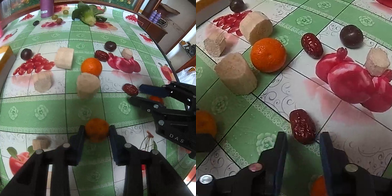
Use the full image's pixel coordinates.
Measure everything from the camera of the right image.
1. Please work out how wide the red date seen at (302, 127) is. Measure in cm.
1.9 cm
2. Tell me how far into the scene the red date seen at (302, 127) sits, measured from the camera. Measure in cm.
It's about 12.8 cm away.
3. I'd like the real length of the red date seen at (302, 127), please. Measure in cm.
Looks like 3.0 cm.
